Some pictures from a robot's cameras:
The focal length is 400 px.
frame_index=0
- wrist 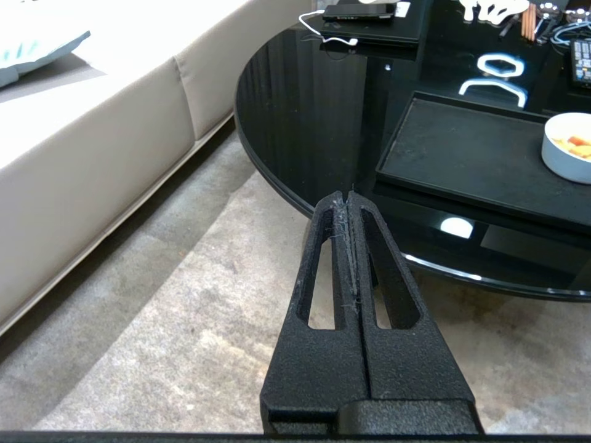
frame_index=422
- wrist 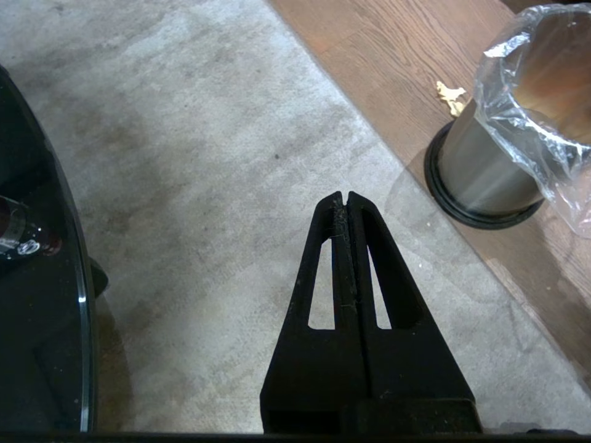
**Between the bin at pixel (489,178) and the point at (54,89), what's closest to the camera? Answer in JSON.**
{"estimate": "bin at pixel (489,178)"}

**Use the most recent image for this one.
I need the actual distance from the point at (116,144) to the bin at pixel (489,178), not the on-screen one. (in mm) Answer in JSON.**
{"estimate_mm": 693}

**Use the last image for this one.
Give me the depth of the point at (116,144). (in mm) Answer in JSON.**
{"estimate_mm": 811}

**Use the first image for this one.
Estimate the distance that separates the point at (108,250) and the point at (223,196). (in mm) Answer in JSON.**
{"estimate_mm": 338}

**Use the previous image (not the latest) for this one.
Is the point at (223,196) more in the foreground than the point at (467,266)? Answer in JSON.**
{"estimate": false}

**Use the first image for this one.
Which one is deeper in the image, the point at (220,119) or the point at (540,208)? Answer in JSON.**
{"estimate": "point at (220,119)"}

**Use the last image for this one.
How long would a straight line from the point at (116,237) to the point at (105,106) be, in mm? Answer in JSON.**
{"estimate_mm": 287}

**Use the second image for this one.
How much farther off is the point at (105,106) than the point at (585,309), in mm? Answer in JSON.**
{"estimate_mm": 167}

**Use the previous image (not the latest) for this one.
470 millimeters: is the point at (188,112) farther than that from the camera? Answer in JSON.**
{"estimate": true}

